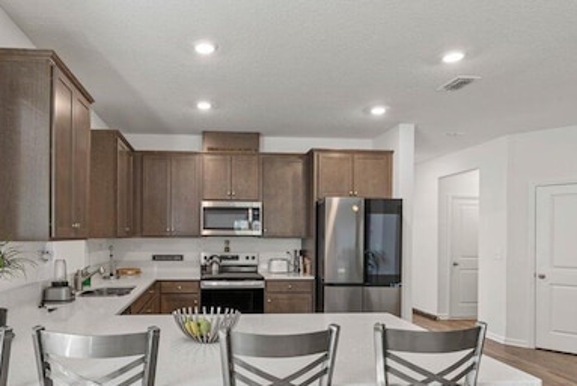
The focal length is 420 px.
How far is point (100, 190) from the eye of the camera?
11.8ft

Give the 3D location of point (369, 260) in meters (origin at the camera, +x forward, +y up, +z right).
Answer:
(4.62, -0.73, 0.83)

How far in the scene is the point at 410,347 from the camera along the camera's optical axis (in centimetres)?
137

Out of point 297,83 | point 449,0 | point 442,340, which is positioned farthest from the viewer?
point 297,83

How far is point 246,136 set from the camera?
17.1 ft

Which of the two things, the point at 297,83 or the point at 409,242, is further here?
the point at 409,242

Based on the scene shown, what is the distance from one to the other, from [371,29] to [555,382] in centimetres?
372

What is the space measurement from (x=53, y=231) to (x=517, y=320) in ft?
18.0

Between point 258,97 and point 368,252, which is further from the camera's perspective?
point 368,252

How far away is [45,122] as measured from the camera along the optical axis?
219 cm

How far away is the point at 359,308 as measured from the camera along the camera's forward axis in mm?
4550

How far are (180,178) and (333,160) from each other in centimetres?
179

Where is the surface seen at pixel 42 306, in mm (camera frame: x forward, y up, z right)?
(2531, -744, -1617)

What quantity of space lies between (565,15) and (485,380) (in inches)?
85.6

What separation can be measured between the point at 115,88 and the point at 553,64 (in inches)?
131

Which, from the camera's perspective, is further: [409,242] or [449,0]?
[409,242]

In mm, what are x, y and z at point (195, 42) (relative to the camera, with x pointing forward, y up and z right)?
(2792, 955, -620)

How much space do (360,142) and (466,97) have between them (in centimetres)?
171

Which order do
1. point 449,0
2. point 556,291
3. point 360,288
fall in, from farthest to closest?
point 556,291 → point 360,288 → point 449,0

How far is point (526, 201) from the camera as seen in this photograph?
18.7ft

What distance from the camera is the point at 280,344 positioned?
1244 mm

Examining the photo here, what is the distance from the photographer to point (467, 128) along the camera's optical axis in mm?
5354

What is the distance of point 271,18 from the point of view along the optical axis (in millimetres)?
2569
